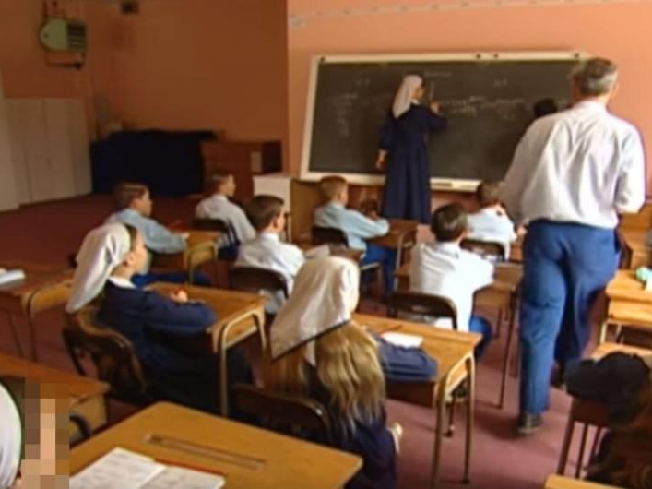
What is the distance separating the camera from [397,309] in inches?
117

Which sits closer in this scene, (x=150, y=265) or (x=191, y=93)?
(x=150, y=265)

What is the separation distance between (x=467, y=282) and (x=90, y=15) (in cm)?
959

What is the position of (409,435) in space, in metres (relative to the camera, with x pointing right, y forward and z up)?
(0.39, 3.01, -0.89)

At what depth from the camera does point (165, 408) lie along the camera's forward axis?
5.76ft

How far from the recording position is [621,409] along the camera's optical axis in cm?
189

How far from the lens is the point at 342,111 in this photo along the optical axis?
6.13 m

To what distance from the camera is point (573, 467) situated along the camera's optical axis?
2.74 metres

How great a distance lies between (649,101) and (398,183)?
2.11m

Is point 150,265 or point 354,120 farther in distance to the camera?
point 354,120

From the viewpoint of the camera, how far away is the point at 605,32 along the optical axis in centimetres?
508

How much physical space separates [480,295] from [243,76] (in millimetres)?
7443

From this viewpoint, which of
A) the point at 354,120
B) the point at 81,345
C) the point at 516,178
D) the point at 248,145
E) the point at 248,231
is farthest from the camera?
the point at 248,145

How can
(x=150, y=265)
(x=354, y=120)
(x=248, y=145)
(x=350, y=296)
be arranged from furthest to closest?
(x=248, y=145)
(x=354, y=120)
(x=150, y=265)
(x=350, y=296)

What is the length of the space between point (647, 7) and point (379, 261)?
9.46 ft

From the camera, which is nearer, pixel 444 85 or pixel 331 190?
pixel 331 190

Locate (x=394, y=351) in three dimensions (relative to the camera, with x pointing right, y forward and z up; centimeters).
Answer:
(23, 215, -36)

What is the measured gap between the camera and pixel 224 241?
4754mm

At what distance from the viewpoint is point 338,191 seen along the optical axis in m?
4.53

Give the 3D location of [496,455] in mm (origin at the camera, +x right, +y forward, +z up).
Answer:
(753, 2827, -930)

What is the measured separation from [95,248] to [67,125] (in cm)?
840

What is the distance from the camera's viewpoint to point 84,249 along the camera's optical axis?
2.58 metres

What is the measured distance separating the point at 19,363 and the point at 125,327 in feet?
1.48
